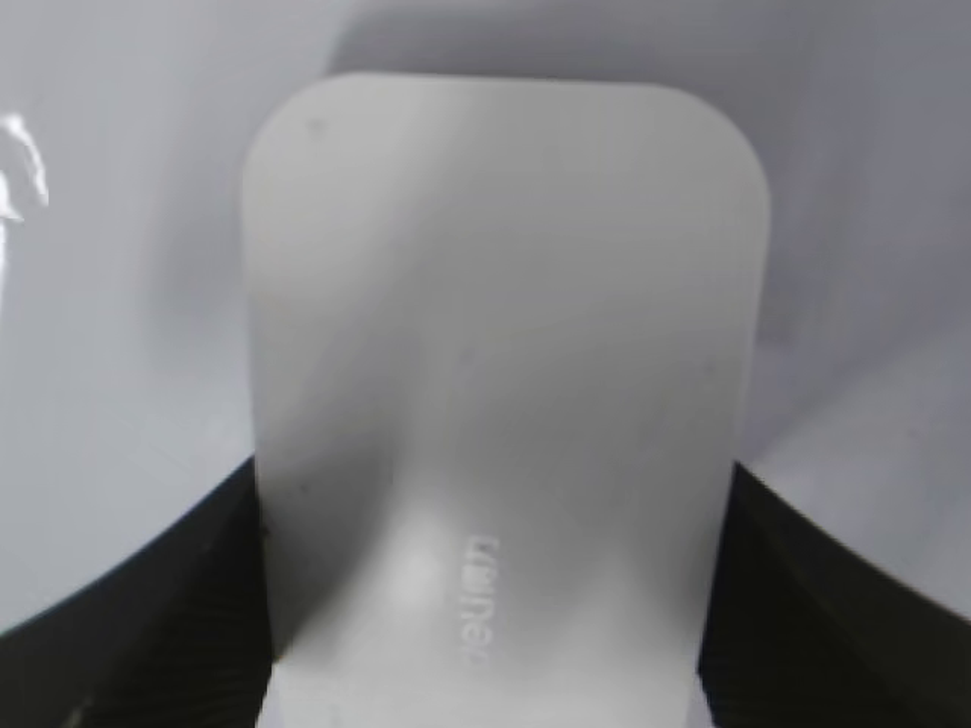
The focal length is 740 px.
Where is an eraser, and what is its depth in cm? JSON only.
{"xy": [501, 379], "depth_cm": 9.8}
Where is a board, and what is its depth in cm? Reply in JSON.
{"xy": [122, 304], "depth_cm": 13.9}
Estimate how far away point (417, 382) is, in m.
0.10
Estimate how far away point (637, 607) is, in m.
0.11
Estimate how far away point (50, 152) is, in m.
0.13
